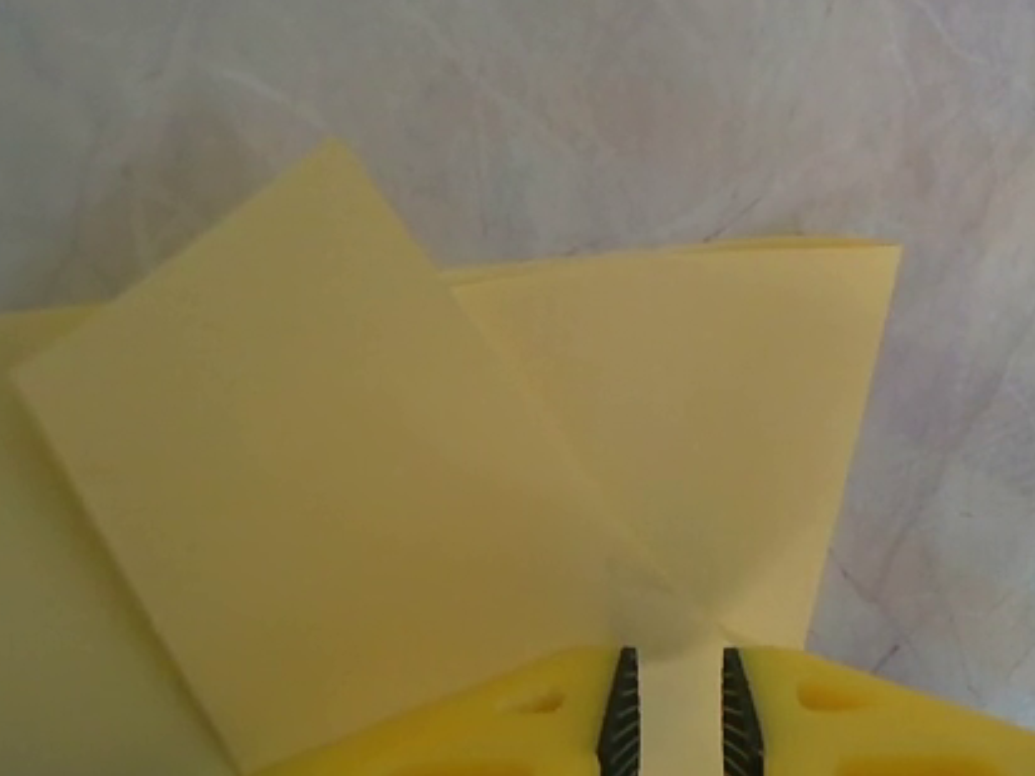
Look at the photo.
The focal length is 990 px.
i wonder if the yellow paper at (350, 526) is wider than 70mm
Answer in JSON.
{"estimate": false}
